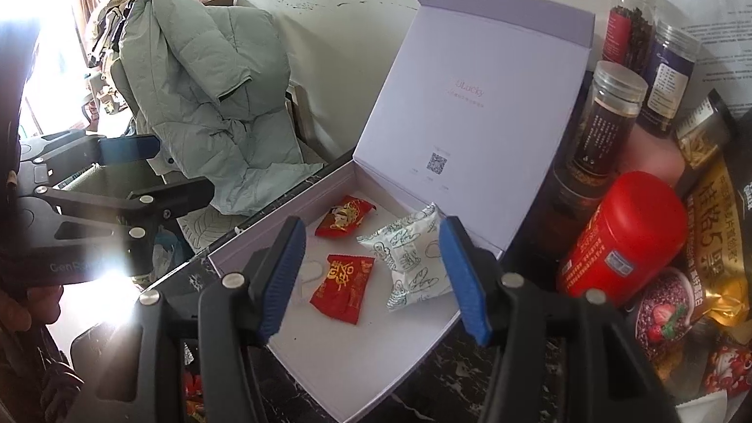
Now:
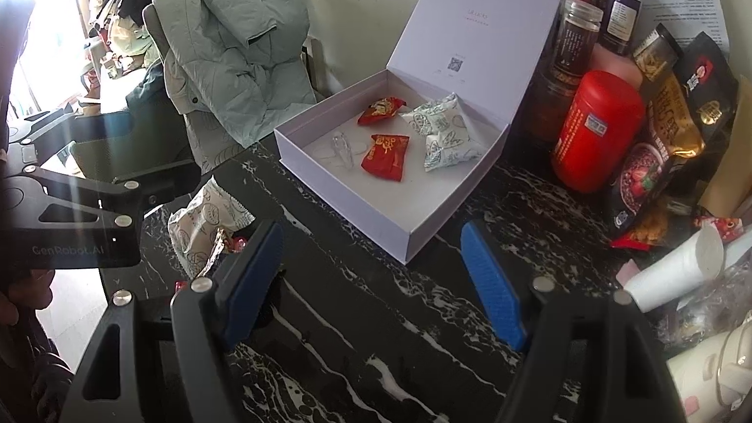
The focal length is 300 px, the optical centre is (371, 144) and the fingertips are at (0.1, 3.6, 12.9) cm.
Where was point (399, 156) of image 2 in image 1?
[357, 291]
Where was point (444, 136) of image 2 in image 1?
[411, 278]
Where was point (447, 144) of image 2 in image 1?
[415, 287]
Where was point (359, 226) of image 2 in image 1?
[301, 383]
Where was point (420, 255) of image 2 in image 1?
[368, 417]
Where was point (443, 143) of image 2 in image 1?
[409, 287]
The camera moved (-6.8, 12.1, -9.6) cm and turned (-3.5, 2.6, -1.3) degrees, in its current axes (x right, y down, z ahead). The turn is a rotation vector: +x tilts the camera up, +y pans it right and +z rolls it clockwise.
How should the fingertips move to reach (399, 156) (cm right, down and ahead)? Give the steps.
Match in image 1: (357, 291)
Lens distortion: too large to triangulate
Estimated depth ≈ 38.9 cm
Right of the camera = (x − centre x) × depth ÷ focal length = (399 − 371) × 38.9 ÷ 300 = 3.6 cm
Down from the camera = (y − centre y) × depth ÷ focal length = (156 − 144) × 38.9 ÷ 300 = 1.6 cm
Offset = (right, down, depth) − fingertips = (3.6, 1.6, 38.9) − (0.1, 3.6, 12.9) = (3.5, -2.0, 26.0) cm
Is that point where the fingertips would close? no
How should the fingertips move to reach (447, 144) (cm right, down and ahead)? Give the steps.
Match in image 1: (415, 287)
Lens distortion: too large to triangulate
Estimated depth ≈ 36.5 cm
Right of the camera ≈ 9.4 cm
Down from the camera ≈ 0.0 cm
Offset = (right, down, depth) − fingertips = (9.4, 0.0, 36.5) − (0.1, 3.6, 12.9) = (9.3, -3.6, 23.6) cm
Is that point where the fingertips would close? no
